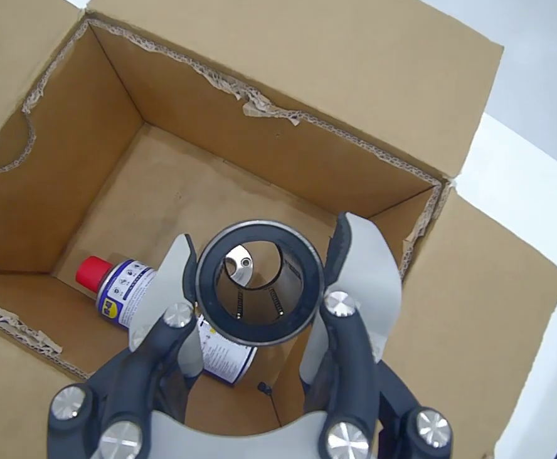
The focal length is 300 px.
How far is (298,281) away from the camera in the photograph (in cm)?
11.1

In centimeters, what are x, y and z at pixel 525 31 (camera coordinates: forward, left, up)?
(134.7, -111.0, 88.8)

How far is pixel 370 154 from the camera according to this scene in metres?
0.23

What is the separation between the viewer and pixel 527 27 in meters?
1.35

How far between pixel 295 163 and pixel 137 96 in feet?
0.60

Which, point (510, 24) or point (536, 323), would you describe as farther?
point (510, 24)

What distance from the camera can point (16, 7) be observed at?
196 mm

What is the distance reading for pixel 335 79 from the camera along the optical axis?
221mm

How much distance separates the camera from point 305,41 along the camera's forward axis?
0.728 ft

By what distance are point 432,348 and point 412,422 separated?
0.15m

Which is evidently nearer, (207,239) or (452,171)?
(452,171)

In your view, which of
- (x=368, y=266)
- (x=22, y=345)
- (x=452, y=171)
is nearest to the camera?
(x=368, y=266)

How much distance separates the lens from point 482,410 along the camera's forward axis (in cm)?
20.9

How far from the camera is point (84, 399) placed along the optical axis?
0.220ft

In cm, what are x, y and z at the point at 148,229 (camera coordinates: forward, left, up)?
(33.7, 15.2, 0.0)

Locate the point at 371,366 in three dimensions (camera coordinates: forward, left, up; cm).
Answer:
(7.4, -2.3, -3.4)

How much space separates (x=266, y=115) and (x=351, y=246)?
0.537ft

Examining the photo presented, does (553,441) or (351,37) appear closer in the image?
(351,37)

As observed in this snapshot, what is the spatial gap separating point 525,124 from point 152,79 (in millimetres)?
1521

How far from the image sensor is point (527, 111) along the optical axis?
49.64 inches

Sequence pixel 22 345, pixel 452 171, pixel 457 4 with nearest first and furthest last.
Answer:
pixel 22 345 → pixel 452 171 → pixel 457 4

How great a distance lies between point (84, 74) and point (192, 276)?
0.24m

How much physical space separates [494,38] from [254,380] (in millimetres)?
1704
